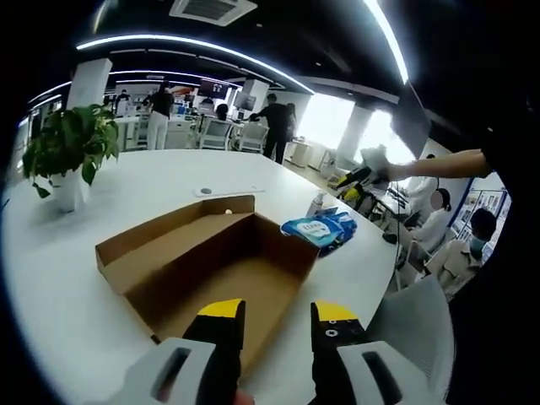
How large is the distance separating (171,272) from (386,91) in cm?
437.3

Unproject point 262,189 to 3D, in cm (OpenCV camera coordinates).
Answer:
(-6.3, -12.5, 72.0)

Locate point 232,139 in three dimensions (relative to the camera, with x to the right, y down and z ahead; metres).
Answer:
(-0.862, -1.509, 3.028)

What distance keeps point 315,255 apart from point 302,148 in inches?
173.39

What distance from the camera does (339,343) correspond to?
2.45 inches

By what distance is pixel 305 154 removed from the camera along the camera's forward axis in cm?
435.7

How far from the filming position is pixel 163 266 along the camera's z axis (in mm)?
201

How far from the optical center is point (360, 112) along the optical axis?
3671 mm

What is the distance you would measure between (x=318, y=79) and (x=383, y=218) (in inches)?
155.06

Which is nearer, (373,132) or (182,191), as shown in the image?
(182,191)

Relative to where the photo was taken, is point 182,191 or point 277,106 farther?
point 277,106

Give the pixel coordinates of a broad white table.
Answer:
[110,181]

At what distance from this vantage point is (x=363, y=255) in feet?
1.750

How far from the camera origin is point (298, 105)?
4.567m

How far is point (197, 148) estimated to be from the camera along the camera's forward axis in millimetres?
2483

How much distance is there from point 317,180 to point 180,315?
4.013 meters

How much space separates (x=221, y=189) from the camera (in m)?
0.609

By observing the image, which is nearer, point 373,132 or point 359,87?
point 359,87
